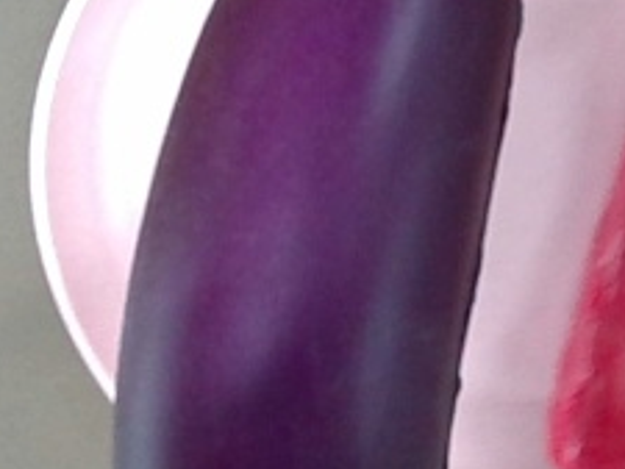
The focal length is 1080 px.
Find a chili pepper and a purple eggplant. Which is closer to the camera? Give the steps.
Chili pepper: at (620, 389), depth ≈ 23.4 cm
Purple eggplant: at (306, 259), depth ≈ 10.1 cm
Depths: 10.1 < 23.4
Closer to the camera: purple eggplant
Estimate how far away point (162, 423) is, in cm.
10.8
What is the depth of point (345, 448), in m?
0.105
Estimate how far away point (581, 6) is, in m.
0.223
